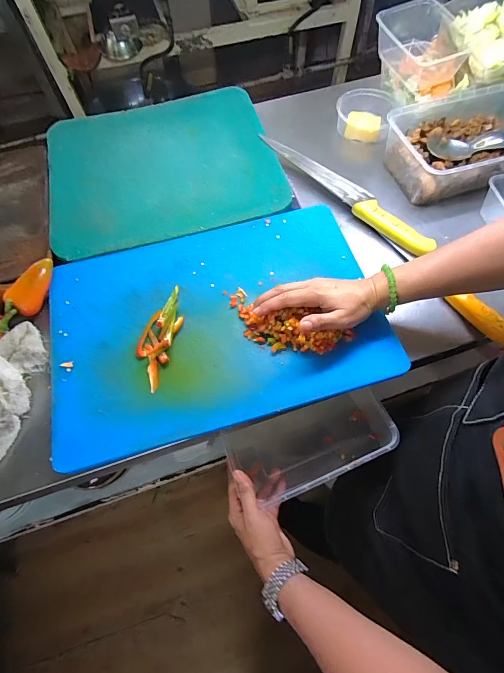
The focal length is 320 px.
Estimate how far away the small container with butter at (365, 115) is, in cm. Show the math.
Edge pixels: (335, 106), (395, 106)
True span ≈ 11.4 cm
Apparent span = 395 − 335 = 60 px
Distance = focal length × true span ÷ apparent span = 320 × 11.4 ÷ 60 = 60.8 cm
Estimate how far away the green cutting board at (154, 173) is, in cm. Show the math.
Edge pixels: (48, 227), (285, 173)
True span ≈ 42.7 cm
Apparent span = √((285 − 48)² + (227 − 173)²) = 243 px
Distance = focal length × true span ÷ apparent span = 320 × 42.7 ÷ 243 = 56.2 cm
